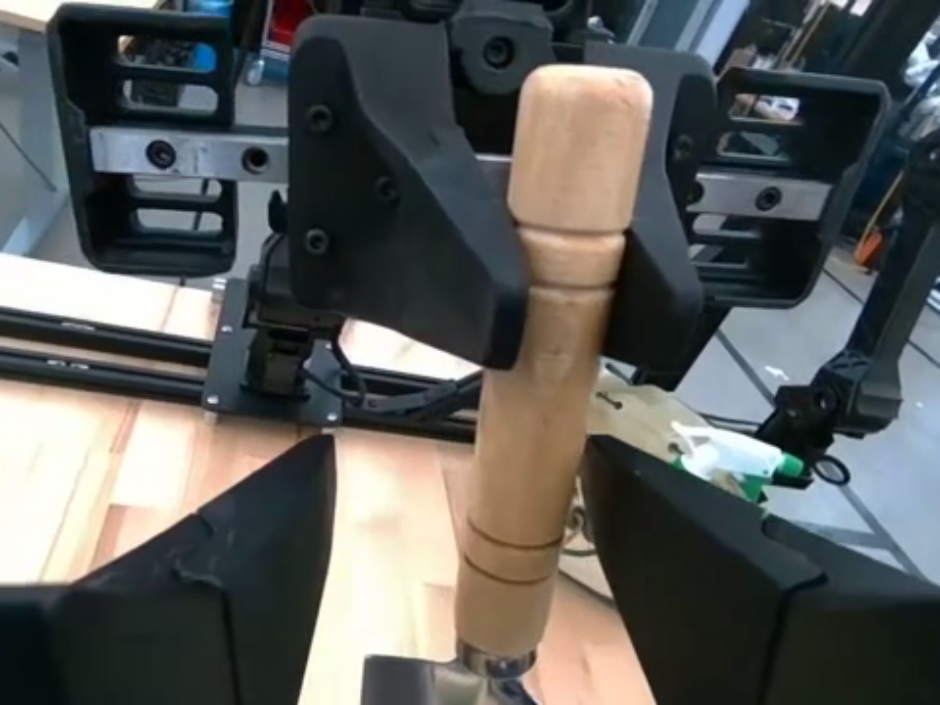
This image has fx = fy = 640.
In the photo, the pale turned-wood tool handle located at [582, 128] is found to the right of the gripper.
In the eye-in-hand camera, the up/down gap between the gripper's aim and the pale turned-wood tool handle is 55 mm up.
